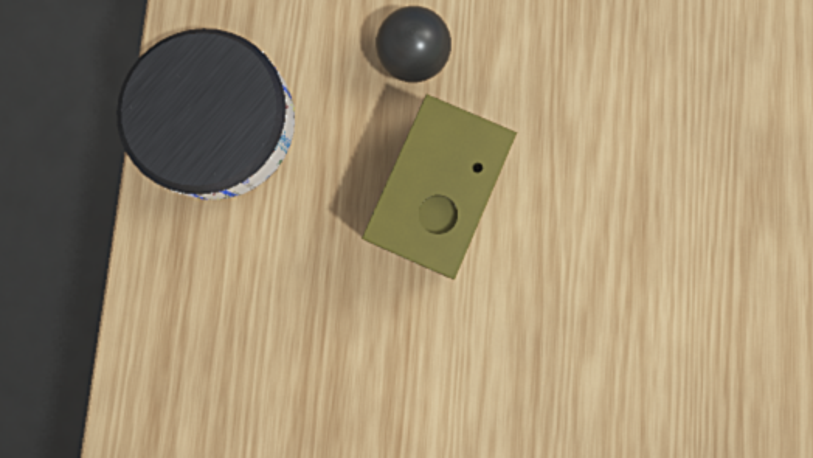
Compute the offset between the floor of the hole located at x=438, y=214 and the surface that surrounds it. approximately 0.2in
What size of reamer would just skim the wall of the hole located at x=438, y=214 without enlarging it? approximately 0.7in
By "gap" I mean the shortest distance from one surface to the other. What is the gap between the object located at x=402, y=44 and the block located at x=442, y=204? approximately 0.6in
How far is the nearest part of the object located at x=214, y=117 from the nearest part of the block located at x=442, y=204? approximately 2.3in
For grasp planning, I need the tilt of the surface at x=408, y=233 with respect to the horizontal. approximately 0 degrees
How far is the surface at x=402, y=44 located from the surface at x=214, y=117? approximately 3.9in
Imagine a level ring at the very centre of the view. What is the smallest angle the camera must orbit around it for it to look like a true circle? approximately 3 degrees
